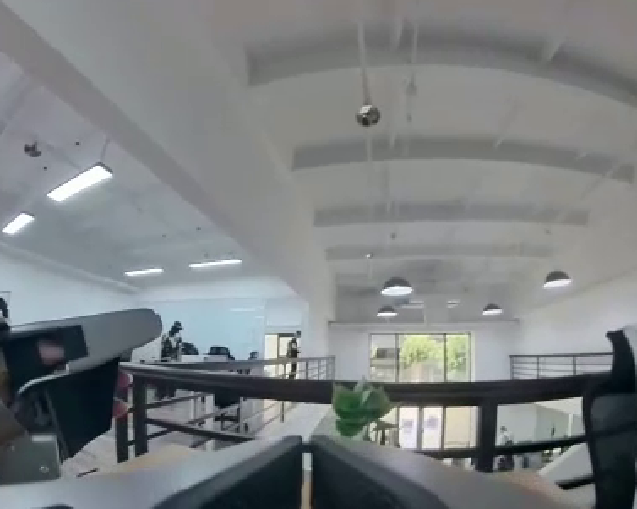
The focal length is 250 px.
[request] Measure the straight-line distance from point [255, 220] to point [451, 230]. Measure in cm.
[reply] It's about 427.4 centimeters.
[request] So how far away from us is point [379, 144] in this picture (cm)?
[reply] It's 339.8 centimeters away.
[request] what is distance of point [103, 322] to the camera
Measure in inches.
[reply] Roughly 4.8 inches.
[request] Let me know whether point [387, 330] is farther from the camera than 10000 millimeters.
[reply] No
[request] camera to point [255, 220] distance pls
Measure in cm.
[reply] Around 259.3 centimeters.
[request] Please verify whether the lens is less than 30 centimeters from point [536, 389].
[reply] No
